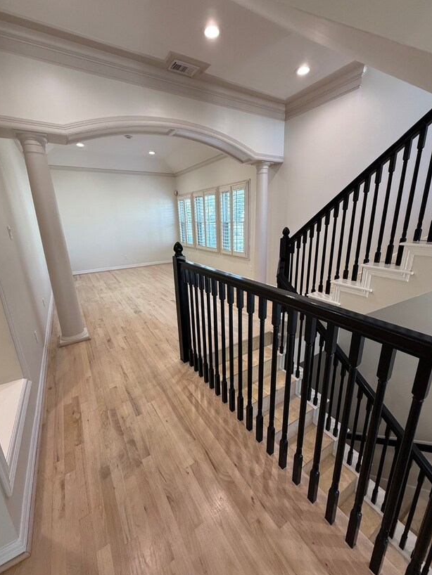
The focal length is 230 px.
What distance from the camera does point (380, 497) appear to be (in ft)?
6.46

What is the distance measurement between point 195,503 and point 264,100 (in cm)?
449

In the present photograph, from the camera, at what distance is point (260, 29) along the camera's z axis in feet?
6.84

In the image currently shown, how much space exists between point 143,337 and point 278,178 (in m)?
3.37

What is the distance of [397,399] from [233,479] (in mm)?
3114

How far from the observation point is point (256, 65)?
258 cm

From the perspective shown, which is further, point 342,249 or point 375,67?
point 342,249

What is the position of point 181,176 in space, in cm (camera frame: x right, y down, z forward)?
(-104, -338, 700)

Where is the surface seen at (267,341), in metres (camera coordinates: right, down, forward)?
(0.62, 0.65, 2.77)

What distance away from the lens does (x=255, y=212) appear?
4.47 m

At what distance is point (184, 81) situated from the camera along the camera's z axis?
275 cm

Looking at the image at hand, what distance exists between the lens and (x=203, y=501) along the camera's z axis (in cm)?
120

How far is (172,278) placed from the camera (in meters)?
5.78

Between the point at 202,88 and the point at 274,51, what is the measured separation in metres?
0.92

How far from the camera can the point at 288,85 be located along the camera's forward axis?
3028 mm

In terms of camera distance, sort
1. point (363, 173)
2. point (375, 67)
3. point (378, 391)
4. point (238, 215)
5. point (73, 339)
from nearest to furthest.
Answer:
point (378, 391) < point (375, 67) < point (363, 173) < point (73, 339) < point (238, 215)

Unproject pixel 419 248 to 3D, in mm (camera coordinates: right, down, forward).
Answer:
(1511, -290, 1696)

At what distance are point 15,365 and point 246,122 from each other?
3845 mm

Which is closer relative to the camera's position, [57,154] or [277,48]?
[277,48]

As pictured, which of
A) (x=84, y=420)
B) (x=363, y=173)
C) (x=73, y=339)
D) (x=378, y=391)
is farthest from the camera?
(x=73, y=339)

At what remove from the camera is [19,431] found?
123 cm

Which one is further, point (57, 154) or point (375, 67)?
point (57, 154)

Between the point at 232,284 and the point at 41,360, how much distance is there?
207 centimetres
